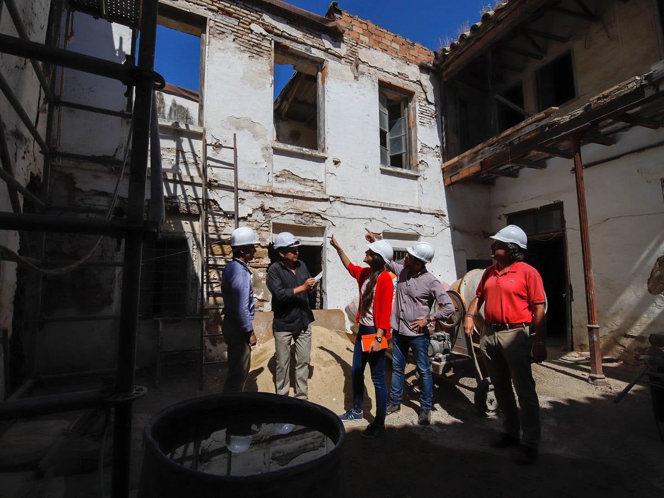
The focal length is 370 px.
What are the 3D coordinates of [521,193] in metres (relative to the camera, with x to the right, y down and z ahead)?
(4.66, -1.36, 9.31)

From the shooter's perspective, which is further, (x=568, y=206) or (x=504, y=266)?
(x=568, y=206)

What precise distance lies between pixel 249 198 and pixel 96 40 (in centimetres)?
352

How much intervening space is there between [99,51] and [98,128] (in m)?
1.34

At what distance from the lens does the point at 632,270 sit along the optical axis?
701 cm

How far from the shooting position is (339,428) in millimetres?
1382

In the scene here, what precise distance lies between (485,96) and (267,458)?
1126 cm

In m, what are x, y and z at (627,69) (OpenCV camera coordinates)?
(5.55, -3.38, 7.21)

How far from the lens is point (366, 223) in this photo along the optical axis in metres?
8.16

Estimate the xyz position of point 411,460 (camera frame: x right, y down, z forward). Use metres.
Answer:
(0.72, 1.92, 3.39)

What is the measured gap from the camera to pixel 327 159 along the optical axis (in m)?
7.83

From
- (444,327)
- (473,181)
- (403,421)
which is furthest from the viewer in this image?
(473,181)

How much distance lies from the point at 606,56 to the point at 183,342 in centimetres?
967

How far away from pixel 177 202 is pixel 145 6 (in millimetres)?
5100

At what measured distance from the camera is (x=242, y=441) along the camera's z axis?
1.58 m

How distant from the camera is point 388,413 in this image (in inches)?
167

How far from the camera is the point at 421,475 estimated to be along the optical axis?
10.3ft

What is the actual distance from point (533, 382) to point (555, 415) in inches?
63.4

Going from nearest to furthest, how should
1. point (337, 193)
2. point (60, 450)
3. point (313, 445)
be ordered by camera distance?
1. point (313, 445)
2. point (60, 450)
3. point (337, 193)

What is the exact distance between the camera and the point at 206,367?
6048 millimetres

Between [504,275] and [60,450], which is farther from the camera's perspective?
[504,275]

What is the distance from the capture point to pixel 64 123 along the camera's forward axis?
5.56 m

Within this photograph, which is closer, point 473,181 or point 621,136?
point 621,136
